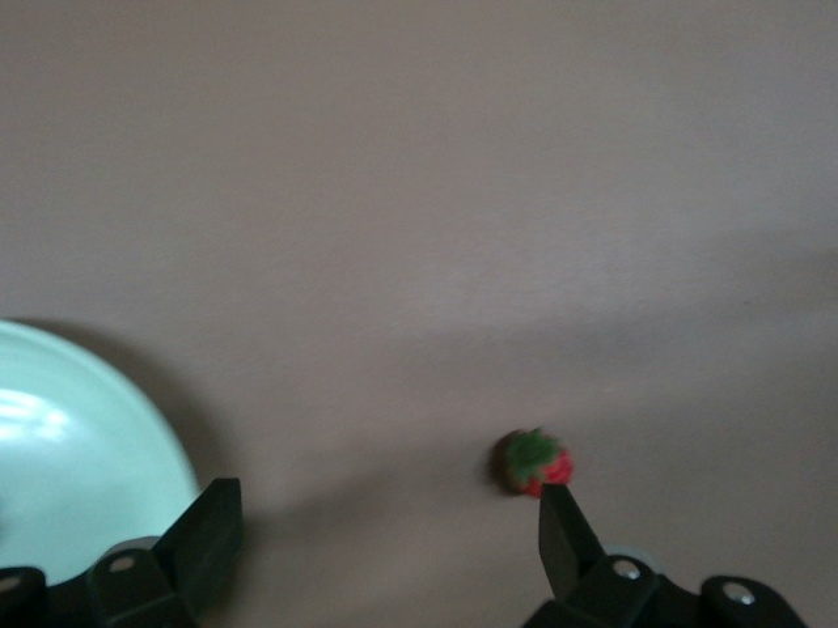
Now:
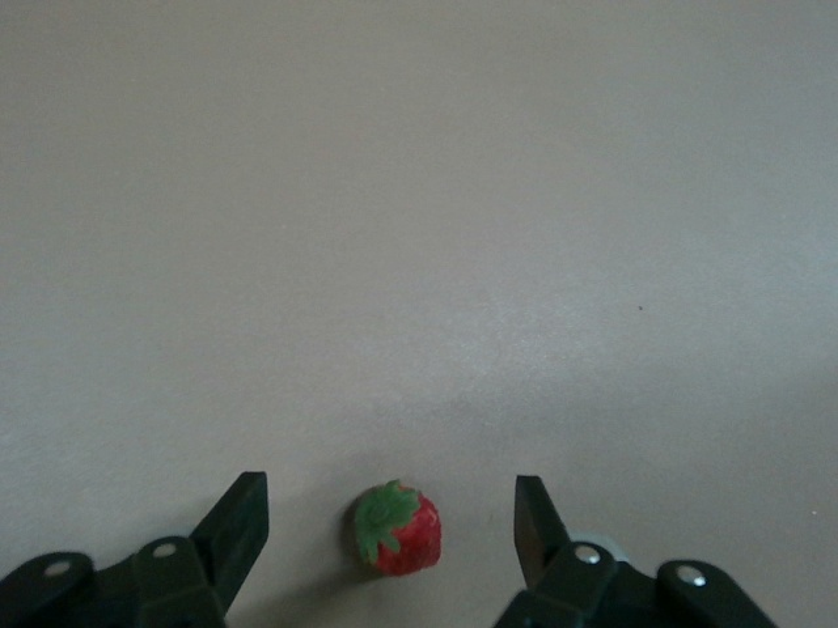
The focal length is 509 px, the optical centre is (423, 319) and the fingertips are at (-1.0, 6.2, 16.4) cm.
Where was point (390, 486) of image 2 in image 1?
[536, 432]
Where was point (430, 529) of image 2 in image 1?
[566, 469]
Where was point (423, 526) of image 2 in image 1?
[562, 466]
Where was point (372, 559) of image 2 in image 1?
[523, 485]
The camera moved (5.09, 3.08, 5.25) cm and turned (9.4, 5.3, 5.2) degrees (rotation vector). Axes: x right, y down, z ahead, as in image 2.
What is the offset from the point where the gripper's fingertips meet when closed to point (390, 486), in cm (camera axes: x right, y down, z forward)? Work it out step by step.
Same point in image 1: (536, 432)
Lens distortion: small
Without the rotation = (536, 432) rotated by (-9.4, -5.3, -5.2) degrees = (506, 512)
Parallax in x = 506 - 390 = 116 px
Pixels from centre = 506 - 423 = 83 px
Depth = (focal length · move right - pixels from centre · move ahead) / parallax = (509 · 5.09 - 83 · 5.25) / 116 = (2590.81 - 435.75) / 116 = 2155.06 / 116 = 18.6 cm
Right of the camera = (x - centre x) · depth / focal length = (390 - 423) · 18.6 / 509 = -1.2 cm
Down from the camera = (y - centre y) · depth / focal length = (486 - 319) · 18.6 / 509 = 6.1 cm
From the fingertips = (right, down, depth) - fingertips = (-1.2, 6.1, 18.6) - (-1.0, 6.2, 16.4) = (-0.2, -0.1, 2.2) cm
Between the fingers? no
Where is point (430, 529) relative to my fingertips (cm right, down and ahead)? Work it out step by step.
Same point in image 1: (566, 469)
Lens distortion: small
Without the rotation = (566, 469) rotated by (-9.4, -5.3, -5.2) degrees = (541, 548)
Parallax in x = 541 - 430 = 111 px
Pixels from centre = 541 - 423 = 118 px
Depth = (focal length · move right - pixels from centre · move ahead) / parallax = (509 · 5.09 - 118 · 5.25) / 111 = (2590.81 - 619.5) / 111 = 1971.31 / 111 = 17.8 cm
Right of the camera = (x - centre x) · depth / focal length = (430 - 423) · 17.8 / 509 = 0.2 cm
Down from the camera = (y - centre y) · depth / focal length = (529 - 319) · 17.8 / 509 = 7.3 cm
From the fingertips = (right, down, depth) - fingertips = (0.2, 7.3, 17.8) - (-1.0, 6.2, 16.4) = (1.2, 1.1, 1.4) cm
Between the fingers? maybe
